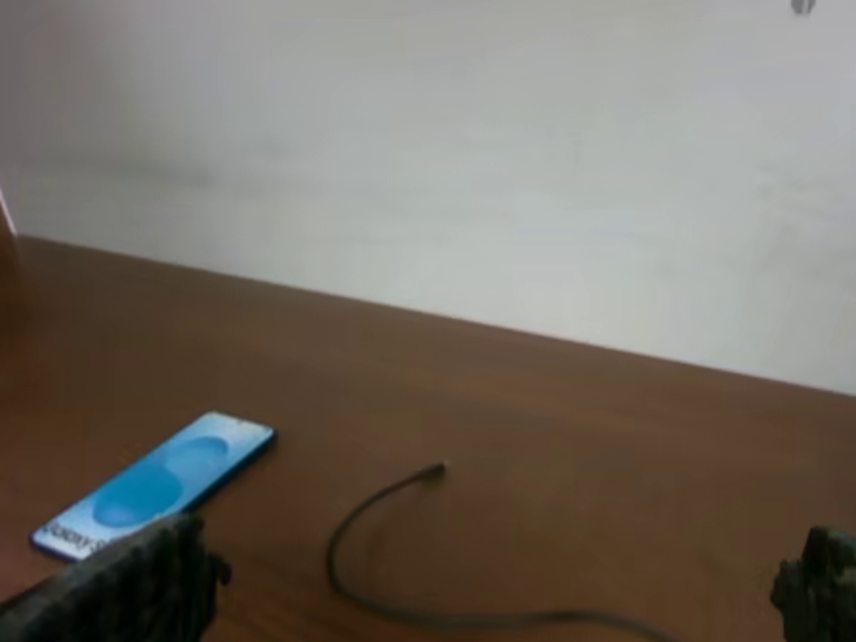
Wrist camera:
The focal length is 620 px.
L/R of the phone at x=183, y=469 w.r.t. gripper ... Left
the phone at x=183, y=469 distance from lens ... 46.0 centimetres
